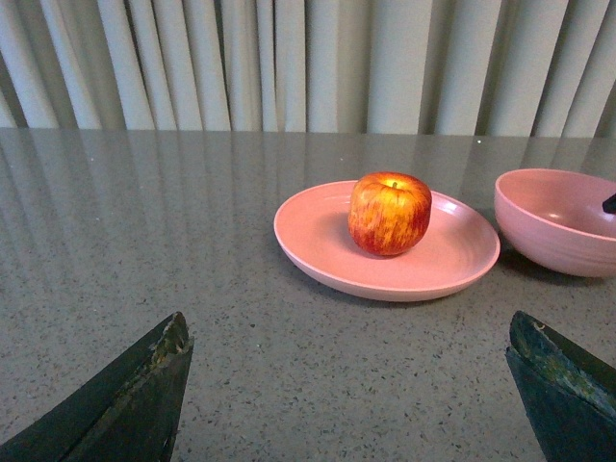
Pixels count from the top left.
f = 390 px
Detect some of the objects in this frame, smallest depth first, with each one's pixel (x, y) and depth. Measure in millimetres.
1. red apple: [389, 214], 298 mm
2. pink plate: [459, 245], 345 mm
3. pink bowl: [556, 219], 380 mm
4. white curtain: [479, 67], 647 mm

